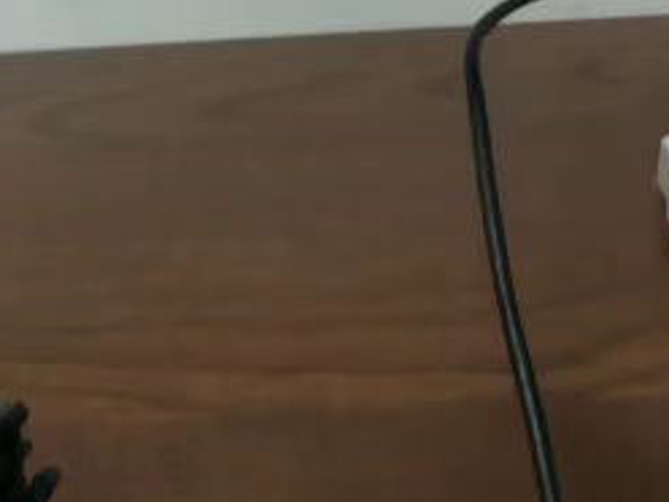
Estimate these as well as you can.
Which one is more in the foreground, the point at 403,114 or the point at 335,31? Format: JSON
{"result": "point at 403,114"}
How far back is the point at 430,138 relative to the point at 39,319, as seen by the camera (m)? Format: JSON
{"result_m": 0.087}
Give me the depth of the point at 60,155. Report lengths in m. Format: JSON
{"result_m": 0.514}
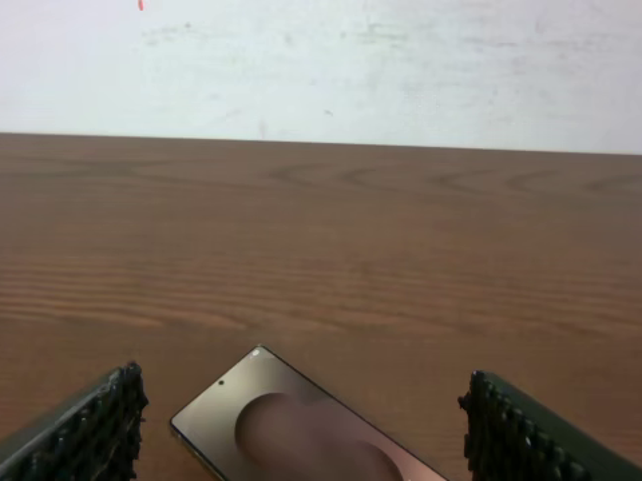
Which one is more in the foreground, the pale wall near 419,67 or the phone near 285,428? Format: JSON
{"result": "phone"}
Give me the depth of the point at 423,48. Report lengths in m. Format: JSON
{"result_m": 0.541}
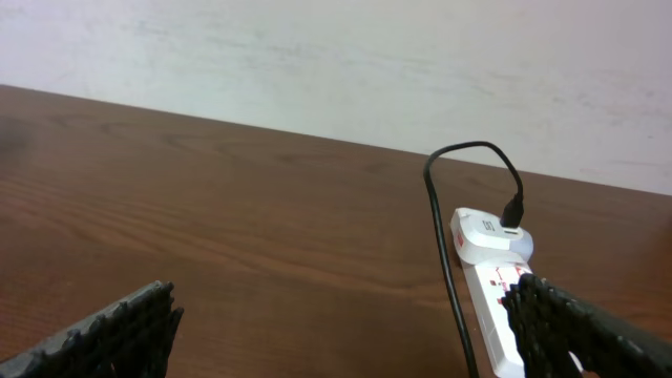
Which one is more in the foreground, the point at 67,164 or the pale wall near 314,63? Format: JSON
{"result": "point at 67,164"}
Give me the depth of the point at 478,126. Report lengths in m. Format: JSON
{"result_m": 0.587}
